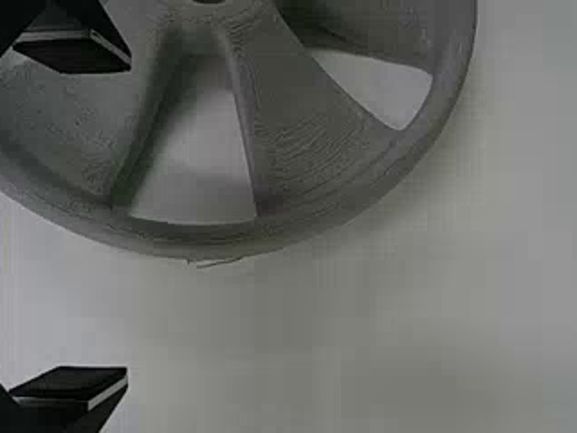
50 cm — is the spot at (49, 184) closer than that to the camera? (Y/N)
Y
How far is the spot at (476, 217) from me, looking through this camera, in centimeters? Round it.
24 cm
depth of the spot at (372, 359)
Report lengths in centimeters. Round it.
22 cm
Give me the direct distance from the spot at (49, 184) to the spot at (96, 156). Report lengths in centimeters. Round it.
3 cm
The spot at (476, 217) to the spot at (76, 341), how far, in centimeters? Round it.
24 cm
Estimate the camera's range to the spot at (195, 139). Report lengths in centimeters. Round it.
24 cm
Are the camera and the spot at (96, 156) separated by more than 30 cm? (Y/N)
N
